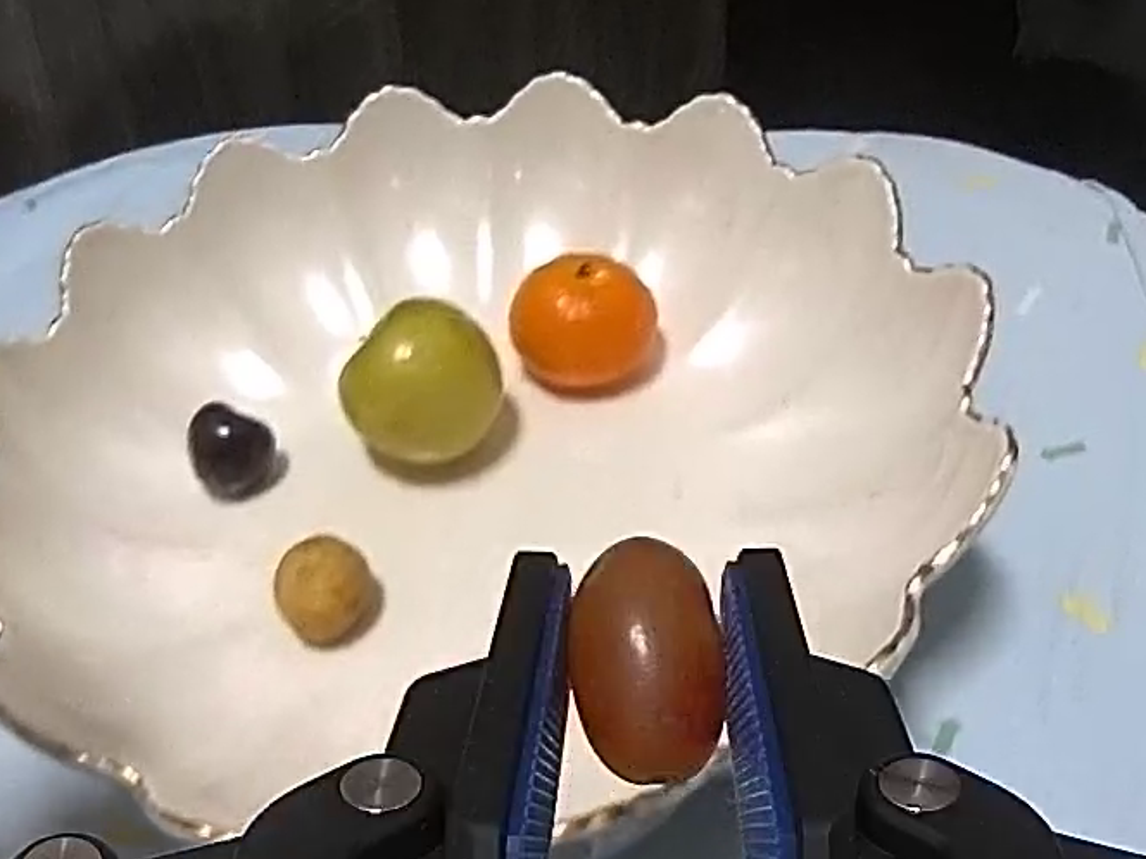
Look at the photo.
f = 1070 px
Going from the green fruit at [421, 387] to the white scalloped bowl at [805, 418] in camera left/right, up/down and forward/back terms: 0.110 m to the right, 0.011 m down and 0.019 m forward.
Along the image's vertical axis, the green fruit at [421, 387] is displaced from the brown oval fruit at [642, 635] in this direction: up.
The photo shows the brown oval fruit at [642, 635], relative to the green fruit at [421, 387], on the right.
the depth move for the white scalloped bowl at [805, 418] to reach the brown oval fruit at [642, 635], relative to the camera, is closer
